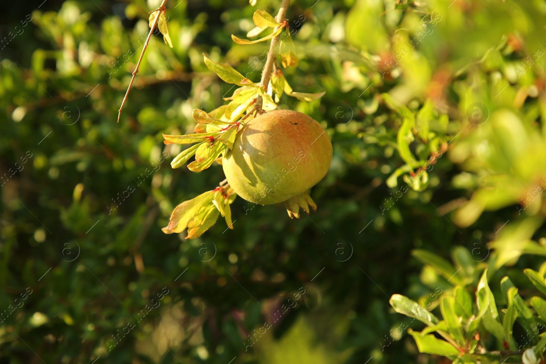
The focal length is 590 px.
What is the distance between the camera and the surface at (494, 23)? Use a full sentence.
From where the picture was taken, the surface at (494, 23) is about 26.8 cm away.
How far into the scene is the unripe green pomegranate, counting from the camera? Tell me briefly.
The depth of the unripe green pomegranate is 39.9 cm.
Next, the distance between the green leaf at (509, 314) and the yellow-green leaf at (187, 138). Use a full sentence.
The real-world distance between the green leaf at (509, 314) and the yellow-green leaf at (187, 138) is approximately 27.2 cm.
